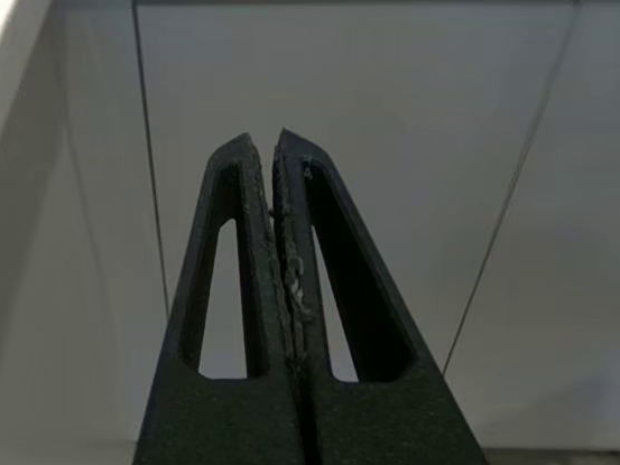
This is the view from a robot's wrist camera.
Find the distance between the surface at (x=109, y=137) and the camera. Tell me briefly.
Around 0.592 m.
From where this photo was taken, how far away is the surface at (x=590, y=275)? Tell me briefly.
0.794 m or so.
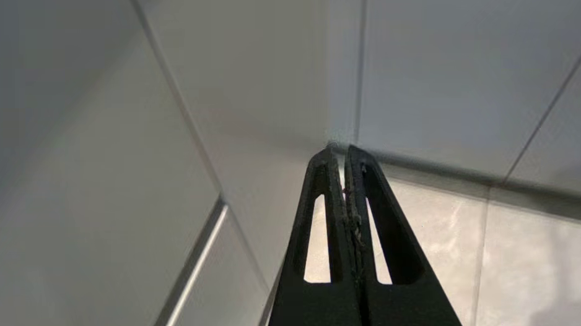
Find the distance between the surface at (x=249, y=91) and the camera. Tell me briefly.
Around 0.426 m.
From where this photo was taken, how far away is the surface at (x=463, y=46)? Tell me briefly.
0.615 m or so.
